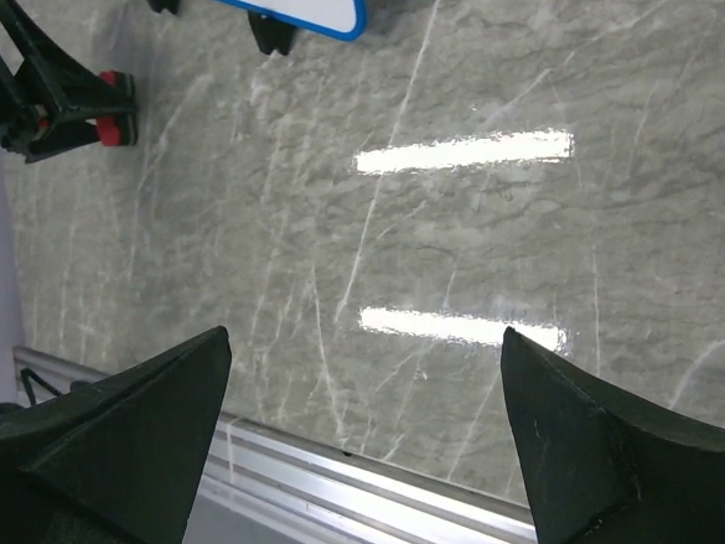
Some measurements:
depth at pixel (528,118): 27.9 cm.
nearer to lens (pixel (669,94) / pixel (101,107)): Pixel (669,94).
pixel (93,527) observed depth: 8.1 cm.
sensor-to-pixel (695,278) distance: 23.8 cm.
